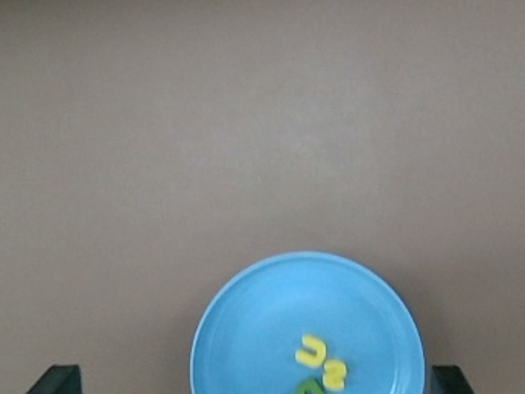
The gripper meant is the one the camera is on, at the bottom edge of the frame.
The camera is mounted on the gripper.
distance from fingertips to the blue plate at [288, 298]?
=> ~14.1 inches
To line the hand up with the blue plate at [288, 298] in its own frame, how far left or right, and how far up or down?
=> right: 0.1 inches, then down: 3.7 inches
